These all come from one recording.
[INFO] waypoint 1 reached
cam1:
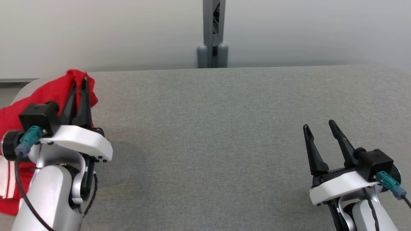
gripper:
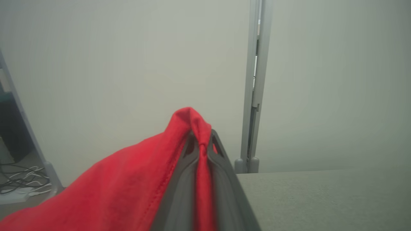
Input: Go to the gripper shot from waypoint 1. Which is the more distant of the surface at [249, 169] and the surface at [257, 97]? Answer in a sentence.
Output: The farther one is the surface at [249, 169].
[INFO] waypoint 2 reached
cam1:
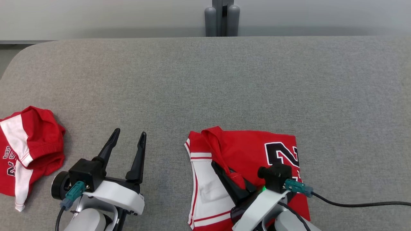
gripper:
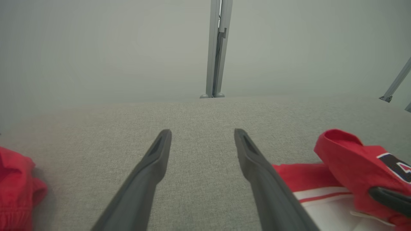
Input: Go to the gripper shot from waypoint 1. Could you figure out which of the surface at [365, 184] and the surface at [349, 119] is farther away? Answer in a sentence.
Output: The surface at [349, 119] is further away.
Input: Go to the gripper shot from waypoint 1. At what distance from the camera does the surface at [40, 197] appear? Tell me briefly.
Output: Depth: 0.847 m.
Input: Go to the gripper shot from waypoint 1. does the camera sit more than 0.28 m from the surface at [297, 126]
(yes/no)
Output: yes
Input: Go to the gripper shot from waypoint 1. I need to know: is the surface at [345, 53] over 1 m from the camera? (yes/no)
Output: no
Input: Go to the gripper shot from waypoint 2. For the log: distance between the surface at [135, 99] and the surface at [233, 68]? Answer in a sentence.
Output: I'd say 0.433 m.
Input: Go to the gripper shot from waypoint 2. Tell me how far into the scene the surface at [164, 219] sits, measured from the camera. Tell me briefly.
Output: 0.164 m from the camera.
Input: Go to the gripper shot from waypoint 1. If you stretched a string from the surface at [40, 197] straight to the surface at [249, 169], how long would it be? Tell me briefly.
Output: 1.168 m
